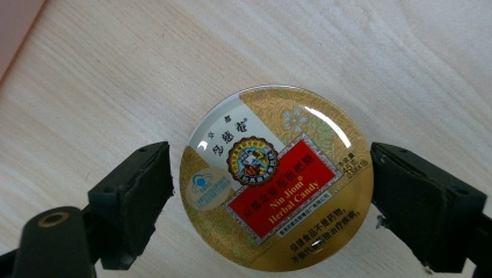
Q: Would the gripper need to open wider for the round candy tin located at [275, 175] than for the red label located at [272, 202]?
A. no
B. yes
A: B
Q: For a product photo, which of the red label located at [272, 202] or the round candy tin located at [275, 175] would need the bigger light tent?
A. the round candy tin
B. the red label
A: A
